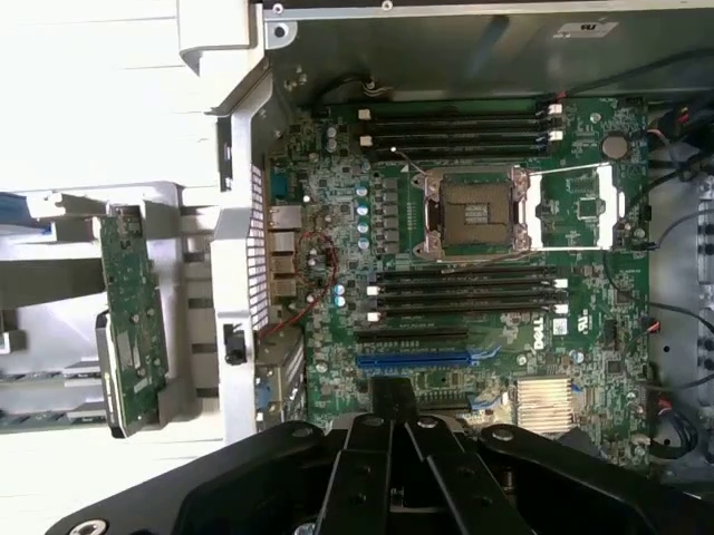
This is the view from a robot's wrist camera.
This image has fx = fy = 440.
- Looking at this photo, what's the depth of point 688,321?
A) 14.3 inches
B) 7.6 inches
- A) 14.3 inches
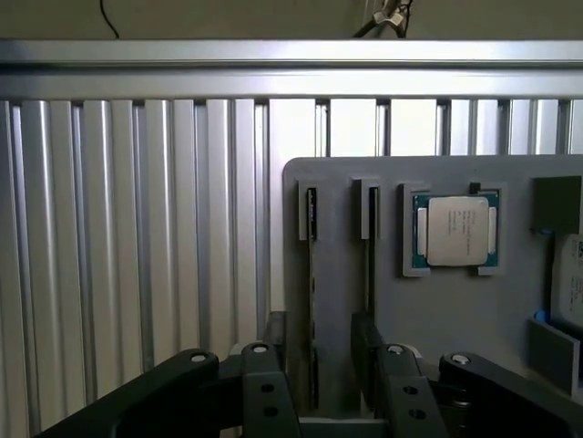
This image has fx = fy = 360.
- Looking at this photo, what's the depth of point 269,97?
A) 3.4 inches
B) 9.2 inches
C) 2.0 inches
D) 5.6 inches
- B) 9.2 inches
